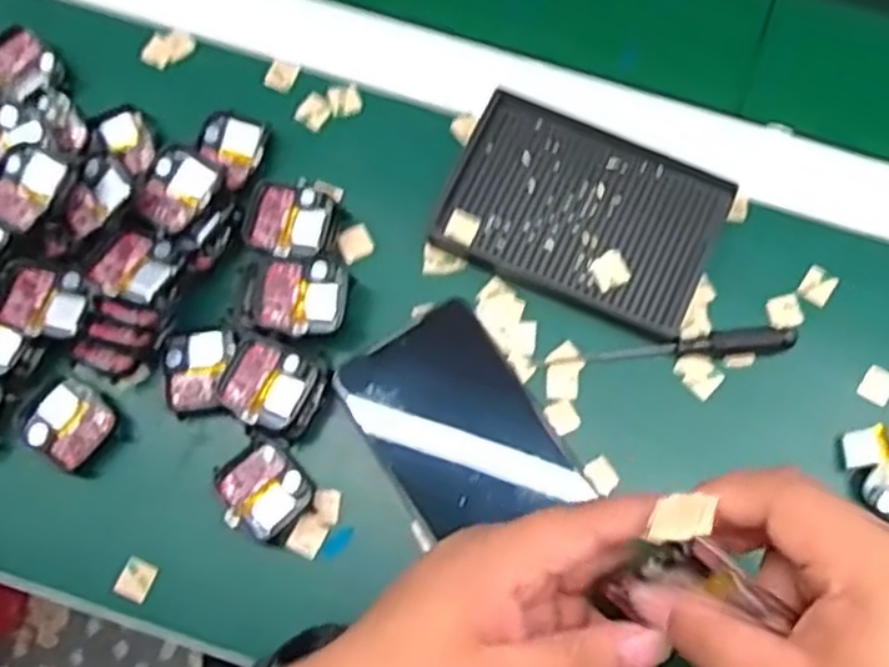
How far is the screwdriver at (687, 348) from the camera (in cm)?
42.3
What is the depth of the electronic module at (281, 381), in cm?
40.9
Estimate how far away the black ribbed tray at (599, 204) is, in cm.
43.5
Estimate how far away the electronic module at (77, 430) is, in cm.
41.0
